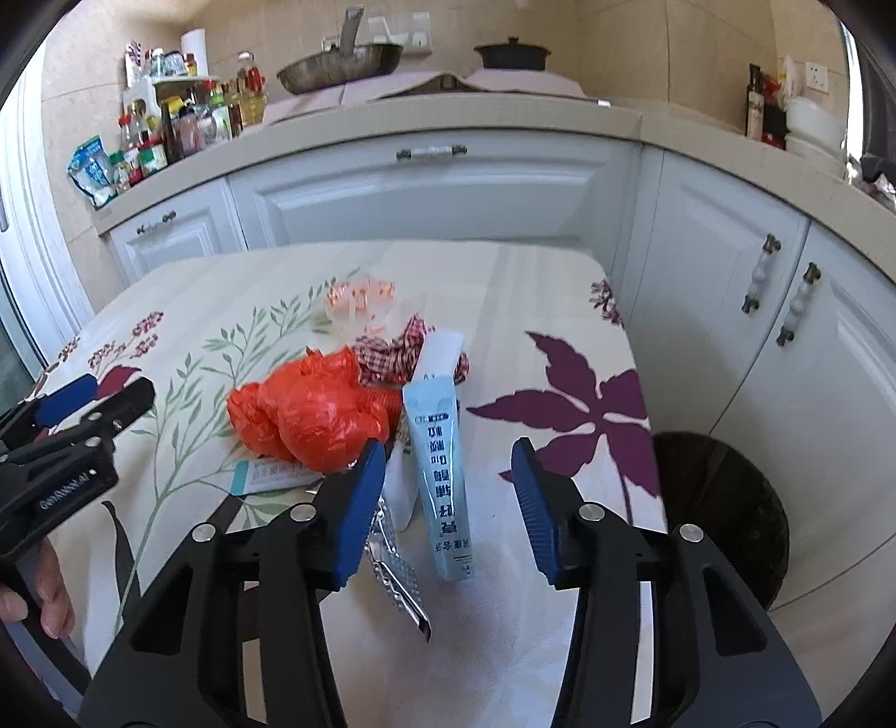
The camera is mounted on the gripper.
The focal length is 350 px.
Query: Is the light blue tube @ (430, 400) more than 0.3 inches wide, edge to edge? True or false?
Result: True
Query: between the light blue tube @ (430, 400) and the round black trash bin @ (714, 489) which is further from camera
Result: The round black trash bin
